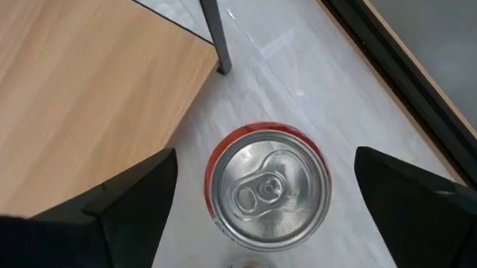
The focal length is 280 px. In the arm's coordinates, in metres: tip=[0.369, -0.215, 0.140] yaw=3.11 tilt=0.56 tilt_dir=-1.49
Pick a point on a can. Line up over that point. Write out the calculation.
Can: at (268, 184)
Spot straight below the gripper: (266, 167)
Error right in the picture ≈ 0.001 m
Error up in the picture ≈ -0.007 m
Picture right, in the arm's axes = (cos(yaw), sin(yaw)) = (cos(3.11), sin(3.11)) = (-1.000, 0.032)
Picture up, in the arm's axes = (-sin(yaw), cos(yaw)) = (-0.032, -1.000)
Move = error right × picture right + error up × picture up = 0.001 × (-1.000, 0.032) + (-0.007) × (-0.032, -1.000) = (-0.001, 0.007) m
Goal = tip + move = (0.369, -0.215) + (-0.001, 0.007) = (0.368, -0.208) m
Distance to move = √((-0.001)² + 0.007²) = 0.007 m
Lined up before moving (within 0.02 m)? 0.007 < 0.02, so yes
